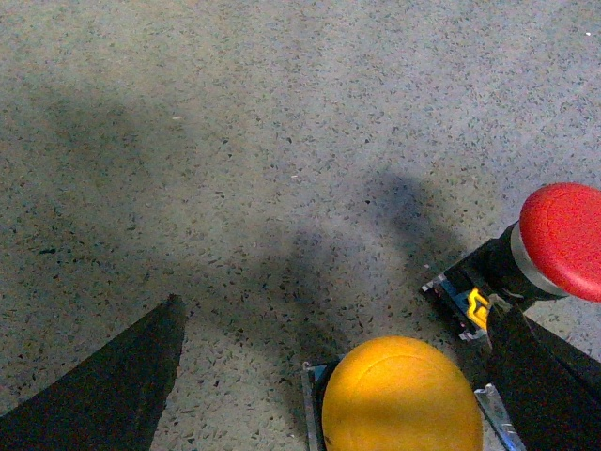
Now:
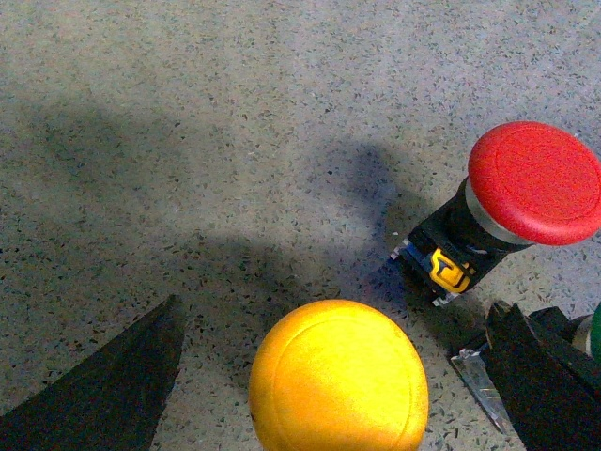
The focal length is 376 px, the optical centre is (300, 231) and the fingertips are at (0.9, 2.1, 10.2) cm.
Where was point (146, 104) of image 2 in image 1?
[196, 119]
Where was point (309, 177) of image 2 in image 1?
[348, 204]
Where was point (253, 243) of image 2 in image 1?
[292, 264]
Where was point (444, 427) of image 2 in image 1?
out of view
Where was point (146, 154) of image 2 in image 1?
[193, 167]
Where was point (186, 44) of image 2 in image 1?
[236, 64]
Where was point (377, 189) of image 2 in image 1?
[411, 221]
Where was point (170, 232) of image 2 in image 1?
[215, 246]
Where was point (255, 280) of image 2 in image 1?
[293, 300]
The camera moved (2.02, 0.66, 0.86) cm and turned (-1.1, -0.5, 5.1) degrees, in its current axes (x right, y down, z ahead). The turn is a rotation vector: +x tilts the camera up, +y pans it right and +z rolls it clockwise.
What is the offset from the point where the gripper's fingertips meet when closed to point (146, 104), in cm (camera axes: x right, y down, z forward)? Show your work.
Match in image 1: (196, 119)
Lens distortion: small
Corrected for the turn = (196, 119) rotated by (1.1, 0.5, -5.1) degrees = (189, 121)
Disparity in x = 189 - 146 = 43 px
Pixels from centre = 189 - 300 = -111 px
Depth = (focal length * move right - pixels from centre * move ahead) / disparity = (376 * 2.02 - (-111) * 0.86) / 43 = (759.52 - (-95.46)) / 43 = 854.98 / 43 = 19.9 cm
Right of the camera = (x - centre x) * depth / focal length = (146 - 300) * 19.9 / 376 = -8.2 cm
Down from the camera = (y - centre y) * depth / focal length = (104 - 231) * 19.9 / 376 = -6.7 cm
From the fingertips = (right, down, depth) - fingertips = (-8.2, -6.7, 19.9) - (0.9, 2.1, 10.2) = (-9.1, -8.8, 9.7) cm
Between the fingers? no
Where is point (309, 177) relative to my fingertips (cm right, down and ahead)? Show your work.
Match in image 1: (348, 204)
Lens distortion: small
Corrected for the turn = (348, 204) rotated by (1.1, 0.5, -5.1) degrees = (348, 192)
Disparity in x = 348 - 309 = 39 px
Pixels from centre = 348 - 300 = 48 px
Depth = (focal length * move right - pixels from centre * move ahead) / disparity = (376 * 2.02 - 48 * 0.86) / 39 = (759.52 - 41.28) / 39 = 718.24 / 39 = 18.4 cm
Right of the camera = (x - centre x) * depth / focal length = (309 - 300) * 18.4 / 376 = 0.4 cm
Down from the camera = (y - centre y) * depth / focal length = (177 - 231) * 18.4 / 376 = -2.6 cm
From the fingertips = (right, down, depth) - fingertips = (0.4, -2.6, 18.4) - (0.9, 2.1, 10.2) = (-0.5, -4.7, 8.2) cm
Between the fingers? no
